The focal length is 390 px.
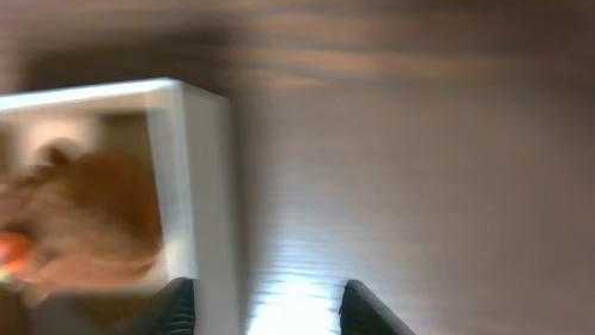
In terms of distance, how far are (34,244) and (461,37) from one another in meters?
0.282

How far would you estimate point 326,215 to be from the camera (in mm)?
279

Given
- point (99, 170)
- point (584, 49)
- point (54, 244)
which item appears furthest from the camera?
point (584, 49)

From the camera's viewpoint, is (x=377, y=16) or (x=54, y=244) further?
(x=377, y=16)

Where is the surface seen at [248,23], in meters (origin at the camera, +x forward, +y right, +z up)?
(0.277, -0.036, 0.104)

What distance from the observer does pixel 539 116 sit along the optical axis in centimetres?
26.3

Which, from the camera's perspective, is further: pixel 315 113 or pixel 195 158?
pixel 315 113

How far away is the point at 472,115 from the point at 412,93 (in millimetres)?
41

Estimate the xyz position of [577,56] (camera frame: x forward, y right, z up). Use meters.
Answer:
(0.259, 0.176, 0.070)

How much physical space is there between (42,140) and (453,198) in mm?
314

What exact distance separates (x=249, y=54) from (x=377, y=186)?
0.130m

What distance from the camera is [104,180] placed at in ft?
0.738

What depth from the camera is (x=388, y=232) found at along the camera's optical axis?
0.276m

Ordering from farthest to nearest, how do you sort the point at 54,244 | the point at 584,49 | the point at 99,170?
the point at 584,49 → the point at 99,170 → the point at 54,244

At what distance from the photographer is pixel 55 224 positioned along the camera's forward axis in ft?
0.627

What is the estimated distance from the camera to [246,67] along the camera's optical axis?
0.914 feet

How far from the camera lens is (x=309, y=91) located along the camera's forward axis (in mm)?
275

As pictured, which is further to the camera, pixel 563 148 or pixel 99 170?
pixel 563 148

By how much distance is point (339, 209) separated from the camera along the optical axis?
0.913 feet

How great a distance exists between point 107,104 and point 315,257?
196 mm

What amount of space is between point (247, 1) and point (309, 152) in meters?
0.117

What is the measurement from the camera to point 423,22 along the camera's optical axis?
0.266 metres

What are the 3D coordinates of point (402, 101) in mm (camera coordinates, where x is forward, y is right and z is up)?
(270, 71, 45)
